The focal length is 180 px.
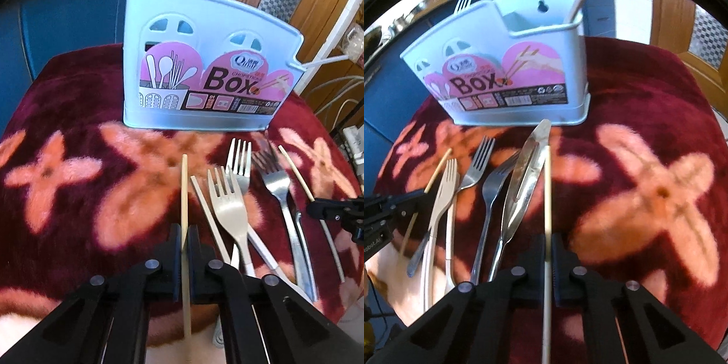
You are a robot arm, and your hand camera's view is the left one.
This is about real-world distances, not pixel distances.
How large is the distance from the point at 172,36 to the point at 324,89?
1.293 meters

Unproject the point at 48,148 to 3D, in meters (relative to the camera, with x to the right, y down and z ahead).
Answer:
(-0.135, -0.035, 0.141)

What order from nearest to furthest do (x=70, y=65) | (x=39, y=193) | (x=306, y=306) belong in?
(x=306, y=306), (x=39, y=193), (x=70, y=65)

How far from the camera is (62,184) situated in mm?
127

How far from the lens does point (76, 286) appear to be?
3.66 inches

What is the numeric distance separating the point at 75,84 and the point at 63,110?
2.58 inches

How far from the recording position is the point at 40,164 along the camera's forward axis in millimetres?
131

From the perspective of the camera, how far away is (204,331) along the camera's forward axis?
0.310 feet

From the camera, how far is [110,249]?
0.369 feet

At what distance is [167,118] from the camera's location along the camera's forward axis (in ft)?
0.565

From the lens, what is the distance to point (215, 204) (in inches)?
5.45

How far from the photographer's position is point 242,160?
0.558ft

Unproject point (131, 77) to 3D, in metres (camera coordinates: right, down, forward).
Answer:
(-0.043, -0.088, 0.128)

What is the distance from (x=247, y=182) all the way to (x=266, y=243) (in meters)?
0.058

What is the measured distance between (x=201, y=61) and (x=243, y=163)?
10.3cm

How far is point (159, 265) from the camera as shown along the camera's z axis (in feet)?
0.254

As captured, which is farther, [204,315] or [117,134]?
[117,134]

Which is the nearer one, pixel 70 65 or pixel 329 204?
pixel 329 204

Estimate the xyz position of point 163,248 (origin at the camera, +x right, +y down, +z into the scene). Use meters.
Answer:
(-0.010, 0.037, 0.094)

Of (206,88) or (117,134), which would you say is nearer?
(206,88)

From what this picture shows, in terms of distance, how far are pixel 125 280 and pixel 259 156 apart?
0.577ft

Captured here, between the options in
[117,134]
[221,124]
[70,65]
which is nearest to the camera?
[117,134]

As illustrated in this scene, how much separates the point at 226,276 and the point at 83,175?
13.2 cm
